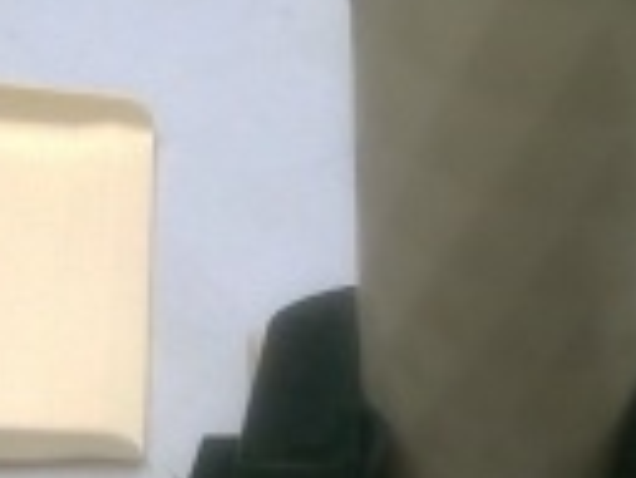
* **depth reading for the spot at [308, 445]:** 3.1 inches
* **the spot at [603, 401] depth:** 3.2 inches
* **nearer item, the spot at [41, 120] vs the spot at [628, 135]:** the spot at [628, 135]
* **the spot at [475, 455] camera distance:** 3.2 inches
* **farther target (the spot at [61, 337], the spot at [431, 312]):** the spot at [61, 337]
* **straight-line distance the spot at [308, 445] to the spot at [61, 337]:** 10.7 inches
